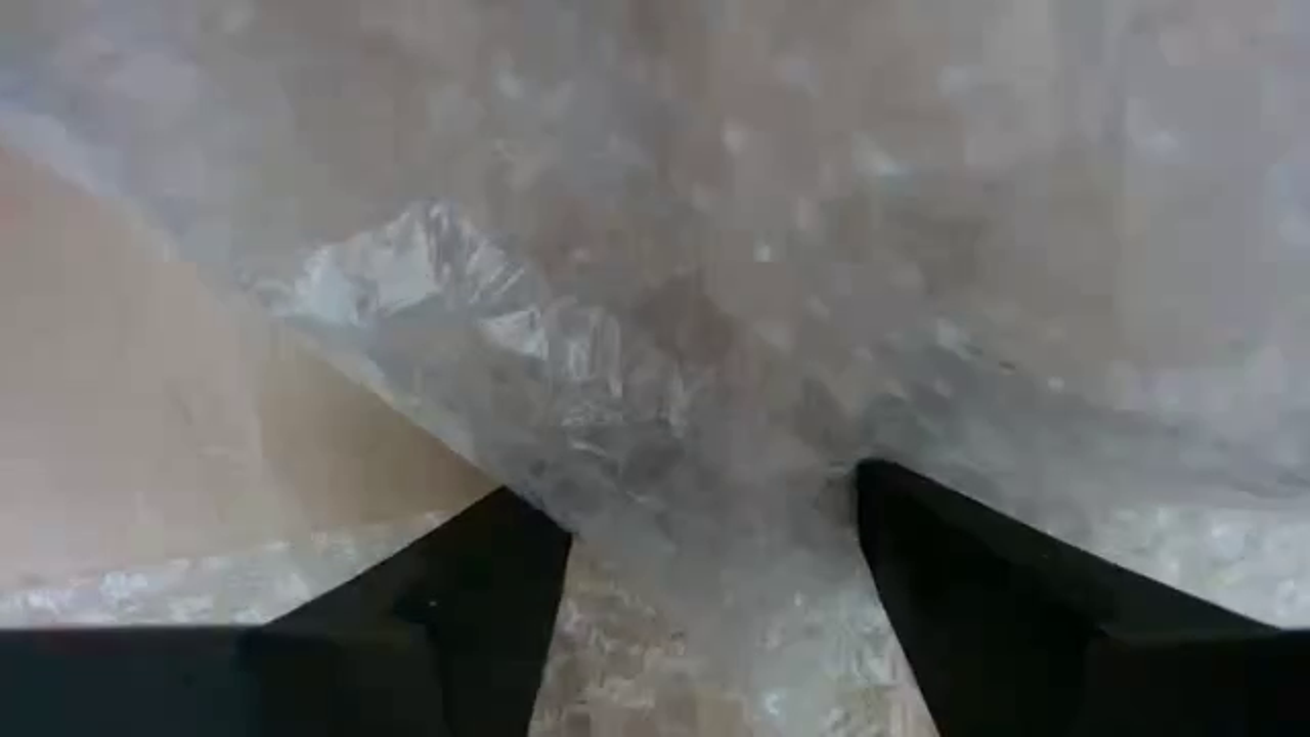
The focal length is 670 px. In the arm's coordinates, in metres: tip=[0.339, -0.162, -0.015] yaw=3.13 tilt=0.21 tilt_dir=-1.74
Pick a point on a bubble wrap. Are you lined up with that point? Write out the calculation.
Bubble wrap: at (686, 441)
Going straight down, the gripper lands at: (721, 490)
Error right in the picture ≈ -0.007 m
Error up in the picture ≈ 0.012 m
Picture right, in the arm's axes = (cos(yaw), sin(yaw)) = (cos(3.13), sin(3.13)) = (-1.000, 0.012)
Picture up, in the arm's axes = (-sin(yaw), cos(yaw)) = (-0.012, -1.000)
Move = error right * picture right + error up * picture up = -0.007 * (-1.000, 0.012) + 0.012 * (-0.012, -1.000) = (0.007, -0.012) m
New position = tip + move = (0.339, -0.162) + (0.007, -0.012) = (0.346, -0.174) m
Length of the move = sqrt(0.007^2 + (-0.012)^2) = 0.014 m
Lined up (within 0.02 m)? 0.014 < 0.02, so yes
